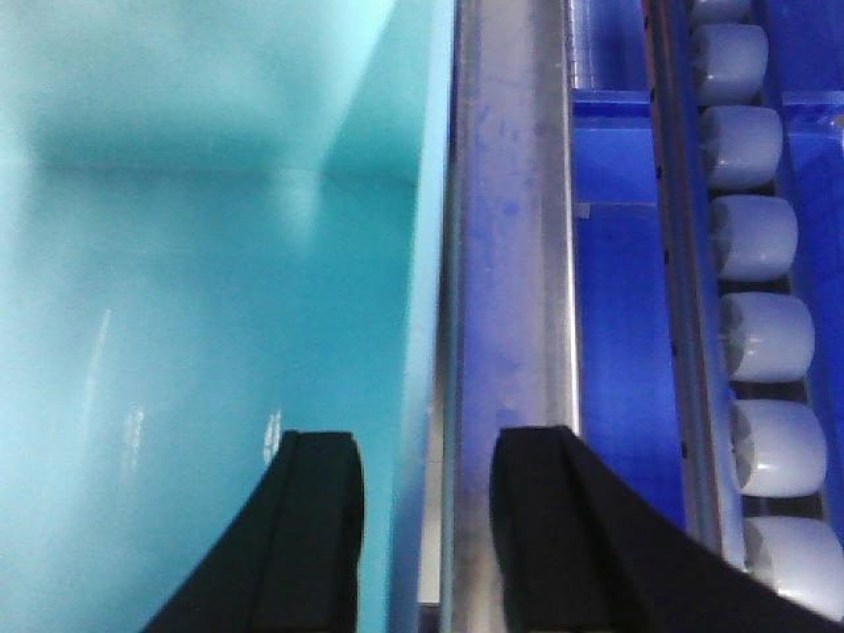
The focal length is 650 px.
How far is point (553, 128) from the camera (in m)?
0.211
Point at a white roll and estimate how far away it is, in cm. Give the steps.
Position in the image: (766, 326)
Opposite edges: (767, 293), (767, 381)
Apparent span = 381 - 293 = 88 px
Real span ≈ 2.9 cm
Distance = focal length * real span / apparent span = 650 * 2.9 / 88 = 21.4 cm
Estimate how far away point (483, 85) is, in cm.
23.3
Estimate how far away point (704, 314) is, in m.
0.227
